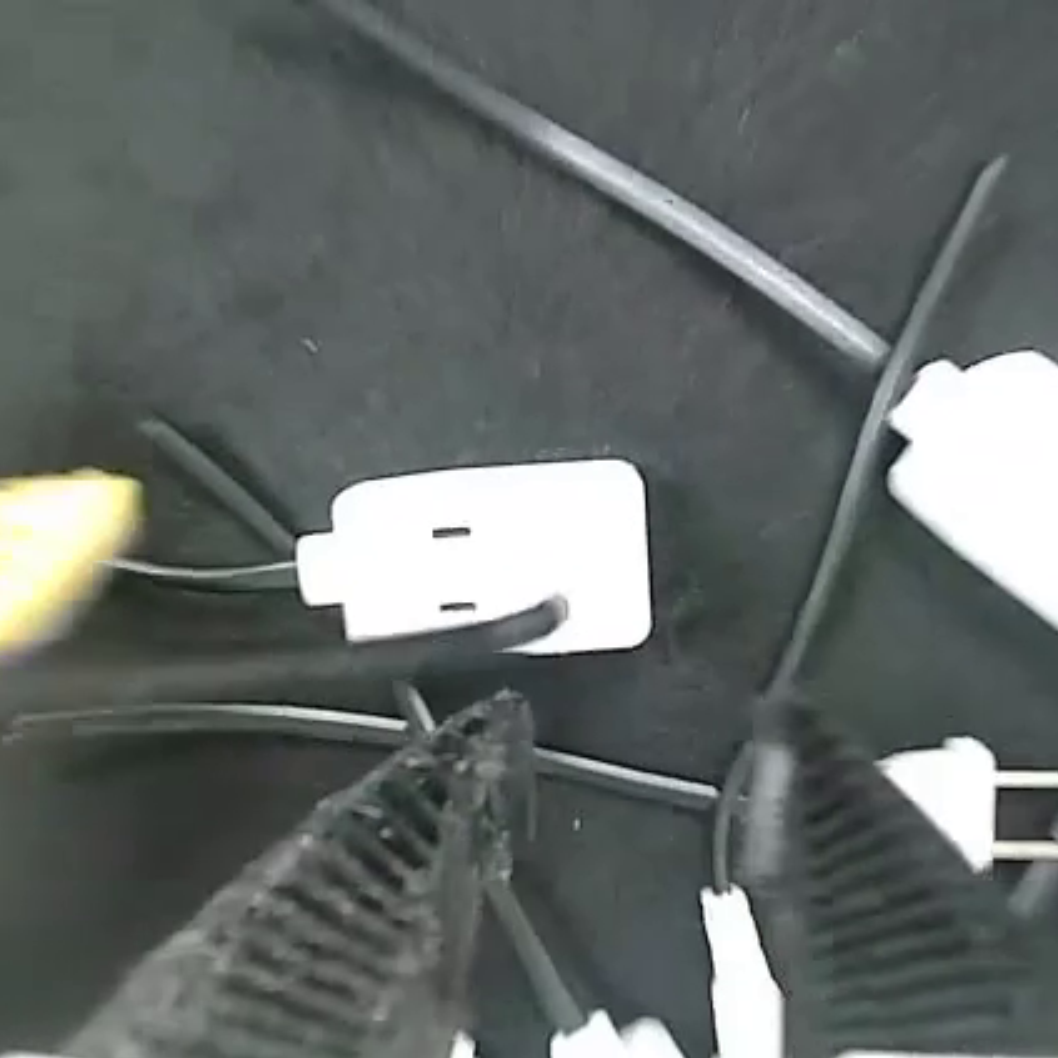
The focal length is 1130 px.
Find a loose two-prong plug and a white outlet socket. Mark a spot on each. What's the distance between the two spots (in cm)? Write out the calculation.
Loose two-prong plug: at (964, 796), depth ≈ 19.9 cm
White outlet socket: at (496, 554), depth ≈ 18.1 cm
Offset in the image plane ≈ 9.0 cm
Depth offset = 19.9 - 18.1 = 1.8 cm
Total distance = √(offset in the image plane² + depth offset²) = √(9.0² + 1.8²) = 9.2 cm
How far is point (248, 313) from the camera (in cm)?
19.7
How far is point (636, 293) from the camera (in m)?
0.198
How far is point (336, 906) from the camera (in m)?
0.097
